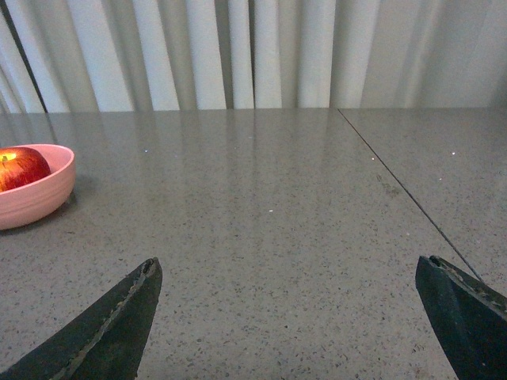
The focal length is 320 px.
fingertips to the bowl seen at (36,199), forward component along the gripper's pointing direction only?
18 cm.
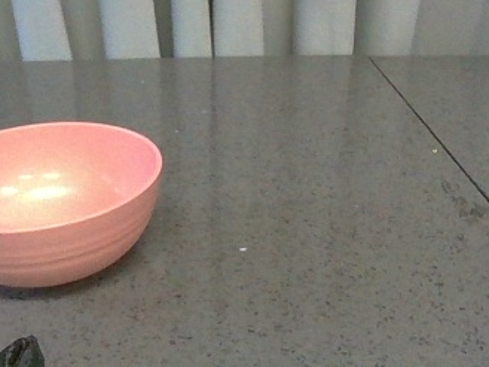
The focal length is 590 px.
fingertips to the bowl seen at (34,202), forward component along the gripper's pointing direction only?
26 cm.
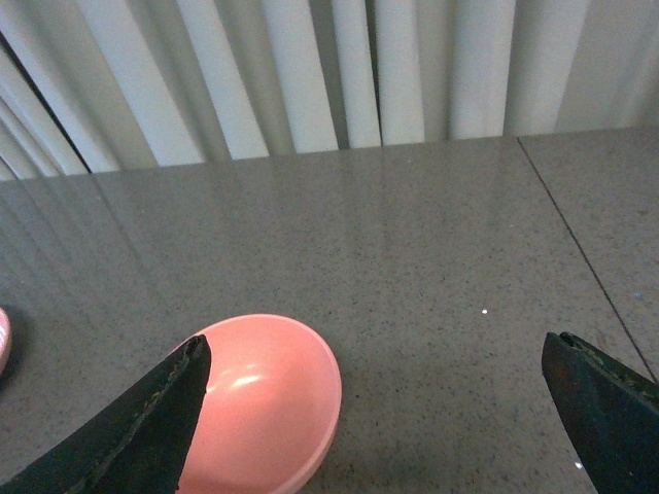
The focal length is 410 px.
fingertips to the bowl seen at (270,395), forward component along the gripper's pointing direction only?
14 cm.
